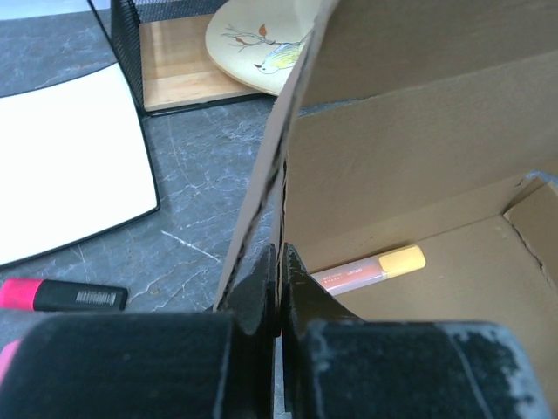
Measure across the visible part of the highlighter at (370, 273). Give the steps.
True size ≈ 2.2 cm
Opposite edges: (366, 258), (373, 283)
Size in the image = √((373 − 366)² + (283 − 258)²) = 26 px
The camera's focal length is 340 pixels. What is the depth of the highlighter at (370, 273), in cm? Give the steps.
Distance from the camera = focal length × true size ÷ size in the image = 340 × 2.2 ÷ 26 = 28.8 cm
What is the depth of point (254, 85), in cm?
36.4
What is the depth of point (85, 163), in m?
0.35
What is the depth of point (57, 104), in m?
0.38
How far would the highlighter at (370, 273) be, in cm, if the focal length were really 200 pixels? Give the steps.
Distance from the camera = focal length × true size ÷ size in the image = 200 × 2.2 ÷ 26 = 16.9 cm
